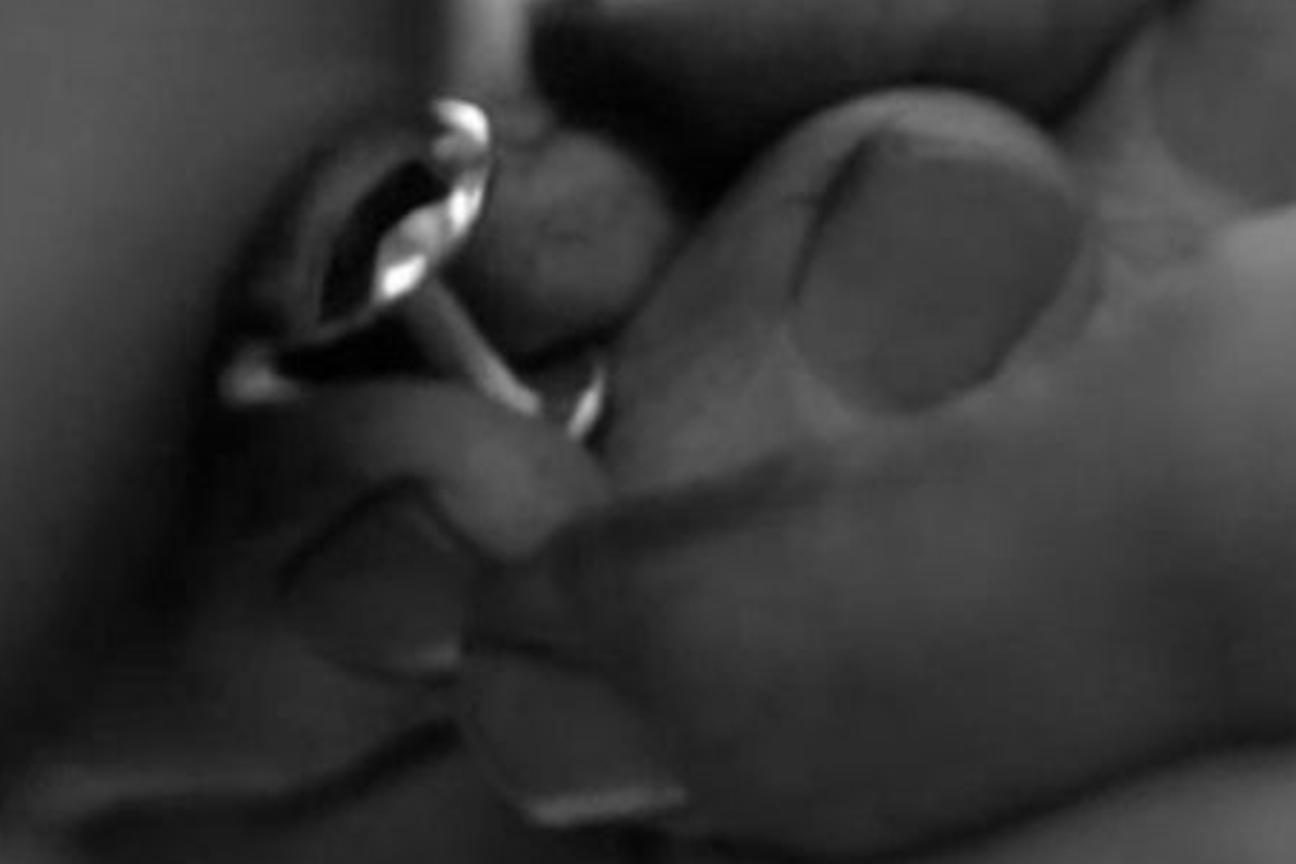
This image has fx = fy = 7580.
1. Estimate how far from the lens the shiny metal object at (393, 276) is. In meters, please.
0.372 m from the camera.
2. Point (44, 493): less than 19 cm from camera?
no
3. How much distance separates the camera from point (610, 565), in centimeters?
It's 37.3 cm away.
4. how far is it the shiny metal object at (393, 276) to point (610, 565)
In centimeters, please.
Estimated: 1.8 cm.
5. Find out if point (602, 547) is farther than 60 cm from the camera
no
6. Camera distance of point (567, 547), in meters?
Somewhere near 0.373 m.
